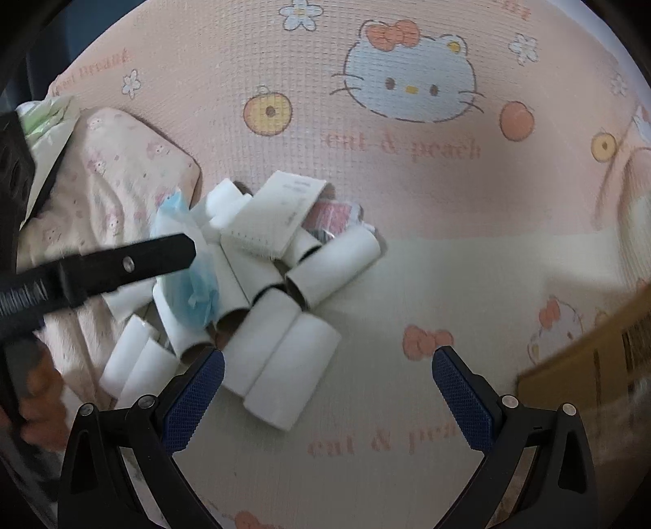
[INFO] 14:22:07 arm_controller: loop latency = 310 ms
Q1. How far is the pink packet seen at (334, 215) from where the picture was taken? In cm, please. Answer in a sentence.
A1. The camera sees the pink packet seen at (334, 215) at a depth of 29.7 cm.

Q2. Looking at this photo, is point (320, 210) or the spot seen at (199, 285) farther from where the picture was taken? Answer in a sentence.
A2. Of the two, point (320, 210) and the spot seen at (199, 285), the farther is point (320, 210).

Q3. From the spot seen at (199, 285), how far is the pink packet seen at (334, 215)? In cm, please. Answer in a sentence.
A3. Measured in 3D, the distance from the spot seen at (199, 285) to the pink packet seen at (334, 215) is 17.8 cm.

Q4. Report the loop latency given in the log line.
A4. The loop latency is 310 ms.

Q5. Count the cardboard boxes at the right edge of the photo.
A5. There is one cardboard box.

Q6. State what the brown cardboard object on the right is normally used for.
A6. Packing and shipping things

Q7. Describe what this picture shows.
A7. A gripper reaches over a pink and cream cartoon-print cloth with a pile of white rolls on it, while another gripper and a hand are visible at the left and a cardboard box sits at the right.

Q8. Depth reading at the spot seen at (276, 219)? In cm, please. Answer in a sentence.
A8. Relative to the camera, the spot seen at (276, 219) sits at a depth of 26.6 cm.

